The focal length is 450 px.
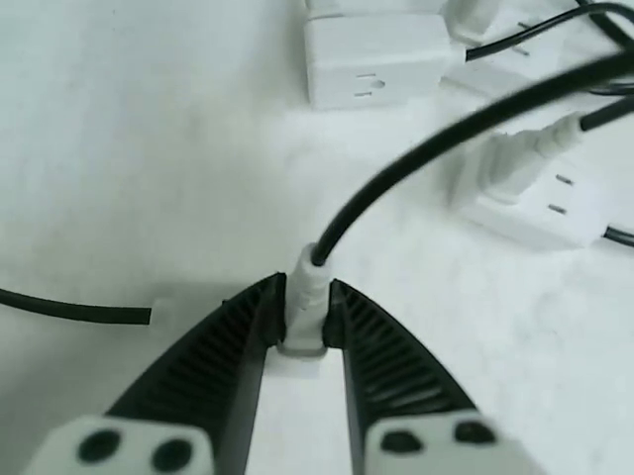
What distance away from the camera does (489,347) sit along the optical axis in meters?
0.167

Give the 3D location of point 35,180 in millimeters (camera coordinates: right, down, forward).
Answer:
(-101, -20, 155)

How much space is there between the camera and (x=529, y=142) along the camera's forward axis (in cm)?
13.8

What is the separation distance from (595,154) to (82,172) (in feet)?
0.657

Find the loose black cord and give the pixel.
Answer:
(445,139)

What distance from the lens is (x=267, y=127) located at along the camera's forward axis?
0.170m

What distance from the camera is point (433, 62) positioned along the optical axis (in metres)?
0.153

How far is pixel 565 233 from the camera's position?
0.157 m

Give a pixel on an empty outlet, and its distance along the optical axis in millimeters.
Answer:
[377, 58], 148 millimeters

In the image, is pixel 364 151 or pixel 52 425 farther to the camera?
pixel 364 151

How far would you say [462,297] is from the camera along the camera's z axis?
0.553 feet

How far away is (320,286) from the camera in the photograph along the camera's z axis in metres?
0.117

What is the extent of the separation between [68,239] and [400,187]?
0.120 metres

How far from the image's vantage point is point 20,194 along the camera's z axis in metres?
0.153

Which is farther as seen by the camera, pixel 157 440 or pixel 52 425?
pixel 52 425

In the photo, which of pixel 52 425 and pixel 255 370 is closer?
pixel 255 370

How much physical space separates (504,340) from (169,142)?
0.473 feet

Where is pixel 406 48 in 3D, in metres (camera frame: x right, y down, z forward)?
(0.026, -0.063, 0.149)

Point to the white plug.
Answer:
[301, 322]
